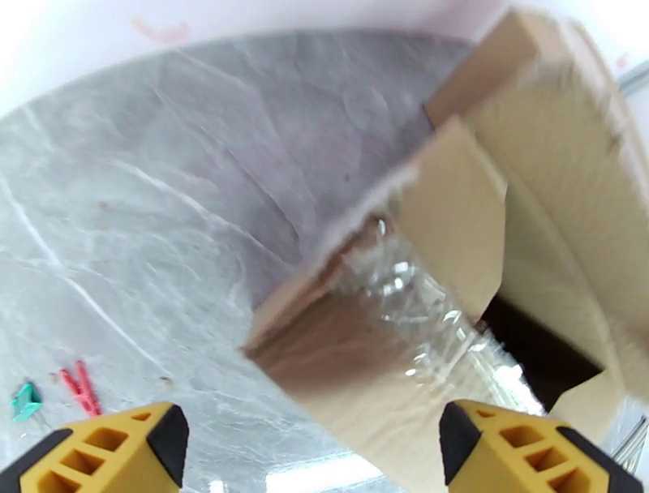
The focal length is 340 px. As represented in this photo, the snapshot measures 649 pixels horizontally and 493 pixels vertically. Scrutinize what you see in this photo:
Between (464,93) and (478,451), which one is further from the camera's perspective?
(464,93)

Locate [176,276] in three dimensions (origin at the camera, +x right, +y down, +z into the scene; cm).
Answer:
(-11.4, 1.8, 26.1)

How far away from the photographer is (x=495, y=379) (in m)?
0.119

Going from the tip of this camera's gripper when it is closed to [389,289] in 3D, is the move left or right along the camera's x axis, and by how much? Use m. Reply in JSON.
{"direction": "right", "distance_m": 0.022}

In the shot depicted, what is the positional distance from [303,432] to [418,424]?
0.595ft

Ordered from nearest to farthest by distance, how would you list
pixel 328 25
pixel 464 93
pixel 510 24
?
pixel 510 24 → pixel 464 93 → pixel 328 25

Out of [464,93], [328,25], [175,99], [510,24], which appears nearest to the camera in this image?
[510,24]

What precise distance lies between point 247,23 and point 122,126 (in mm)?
156

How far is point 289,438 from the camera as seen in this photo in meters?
0.263

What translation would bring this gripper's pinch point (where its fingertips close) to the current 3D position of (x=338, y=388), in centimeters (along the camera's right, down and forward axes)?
(0.5, -0.2, 2.2)

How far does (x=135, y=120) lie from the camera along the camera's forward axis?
265 millimetres

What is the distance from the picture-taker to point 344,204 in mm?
289

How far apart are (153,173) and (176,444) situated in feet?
0.800

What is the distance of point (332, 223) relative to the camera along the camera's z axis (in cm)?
28.5

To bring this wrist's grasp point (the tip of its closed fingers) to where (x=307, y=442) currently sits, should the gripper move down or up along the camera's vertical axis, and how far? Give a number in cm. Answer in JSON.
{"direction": "down", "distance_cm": 11.6}

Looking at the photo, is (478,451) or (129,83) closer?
(478,451)

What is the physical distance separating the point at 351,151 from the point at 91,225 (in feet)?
0.801

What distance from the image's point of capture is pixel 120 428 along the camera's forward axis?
67mm

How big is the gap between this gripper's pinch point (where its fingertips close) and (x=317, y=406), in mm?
22

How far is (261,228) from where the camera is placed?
276 mm

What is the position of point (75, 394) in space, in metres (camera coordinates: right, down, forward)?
(-0.223, 0.129, 0.229)

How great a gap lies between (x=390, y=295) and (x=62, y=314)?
0.289 metres

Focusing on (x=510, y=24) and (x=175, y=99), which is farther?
(x=175, y=99)

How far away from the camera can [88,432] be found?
0.061 m

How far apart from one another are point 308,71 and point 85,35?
0.750ft

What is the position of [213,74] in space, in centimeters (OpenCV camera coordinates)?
(-9.8, -17.1, 28.0)

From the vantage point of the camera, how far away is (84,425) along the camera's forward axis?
0.063 meters
